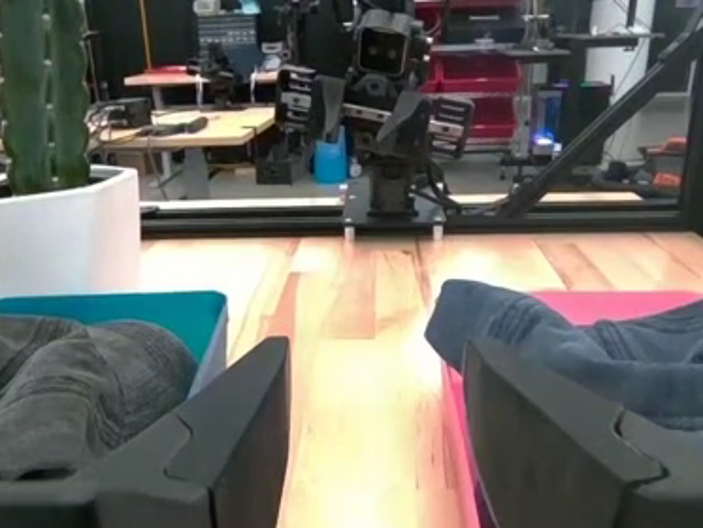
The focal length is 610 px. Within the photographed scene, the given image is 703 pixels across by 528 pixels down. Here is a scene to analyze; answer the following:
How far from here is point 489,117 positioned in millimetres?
3842

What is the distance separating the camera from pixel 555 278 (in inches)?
24.59

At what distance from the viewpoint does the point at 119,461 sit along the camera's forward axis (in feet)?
0.205

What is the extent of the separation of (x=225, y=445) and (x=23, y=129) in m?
0.467

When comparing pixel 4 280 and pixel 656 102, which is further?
pixel 656 102

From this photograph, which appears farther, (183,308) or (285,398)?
(183,308)

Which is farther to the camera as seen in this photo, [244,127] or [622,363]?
[244,127]

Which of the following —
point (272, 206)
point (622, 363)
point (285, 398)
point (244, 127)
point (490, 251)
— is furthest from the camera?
point (244, 127)

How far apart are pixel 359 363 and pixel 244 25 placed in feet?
13.141

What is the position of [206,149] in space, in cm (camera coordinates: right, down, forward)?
(-52.0, -40.7, 215.5)

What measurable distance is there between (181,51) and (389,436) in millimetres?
4263

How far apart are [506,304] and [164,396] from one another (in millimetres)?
195

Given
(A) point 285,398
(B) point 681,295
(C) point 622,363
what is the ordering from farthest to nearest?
(B) point 681,295
(C) point 622,363
(A) point 285,398

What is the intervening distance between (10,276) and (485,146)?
367.8 cm

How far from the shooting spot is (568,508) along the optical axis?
0.071 metres

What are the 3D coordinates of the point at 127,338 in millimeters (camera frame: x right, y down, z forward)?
(-136, 45, 364)

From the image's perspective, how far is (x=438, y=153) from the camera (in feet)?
1.886

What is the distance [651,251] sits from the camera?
2.256 feet

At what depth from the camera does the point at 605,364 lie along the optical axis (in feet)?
0.889

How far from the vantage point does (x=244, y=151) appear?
7.138 ft

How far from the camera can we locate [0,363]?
0.296 metres

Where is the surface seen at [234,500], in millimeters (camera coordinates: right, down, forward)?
(-13, 26, 66)

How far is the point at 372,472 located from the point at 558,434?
0.304 m
